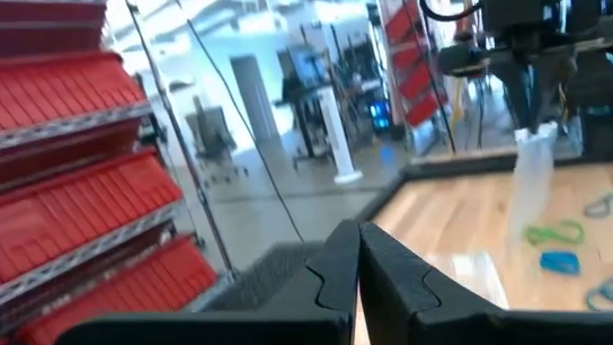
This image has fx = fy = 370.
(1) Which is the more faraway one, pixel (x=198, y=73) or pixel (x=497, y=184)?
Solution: Pixel (x=198, y=73).
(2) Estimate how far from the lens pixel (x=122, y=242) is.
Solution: Approximately 1.1m.
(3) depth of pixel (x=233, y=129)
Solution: Approximately 4.7m.
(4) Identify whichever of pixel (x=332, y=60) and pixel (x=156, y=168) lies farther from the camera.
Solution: Pixel (x=332, y=60).
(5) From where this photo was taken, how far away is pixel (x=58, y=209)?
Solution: Approximately 1.0m.
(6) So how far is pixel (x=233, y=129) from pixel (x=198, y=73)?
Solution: Approximately 0.8m.
